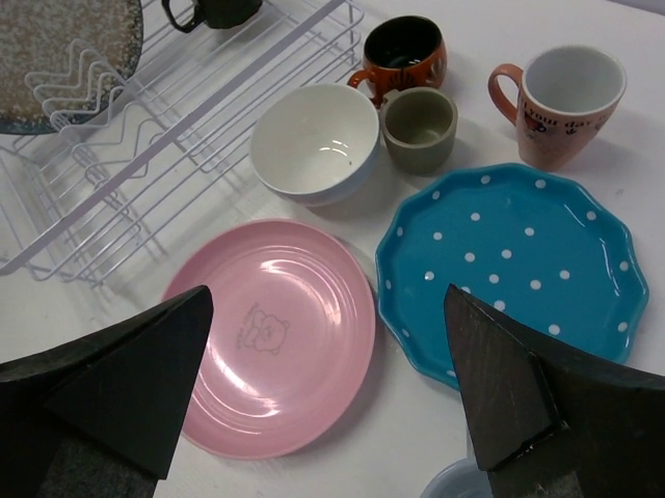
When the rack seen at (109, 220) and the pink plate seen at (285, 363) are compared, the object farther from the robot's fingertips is the rack.
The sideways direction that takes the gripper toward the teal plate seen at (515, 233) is right.
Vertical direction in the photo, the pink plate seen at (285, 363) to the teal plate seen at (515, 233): up.
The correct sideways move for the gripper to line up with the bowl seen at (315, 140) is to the left.
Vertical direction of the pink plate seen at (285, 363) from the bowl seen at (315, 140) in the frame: down
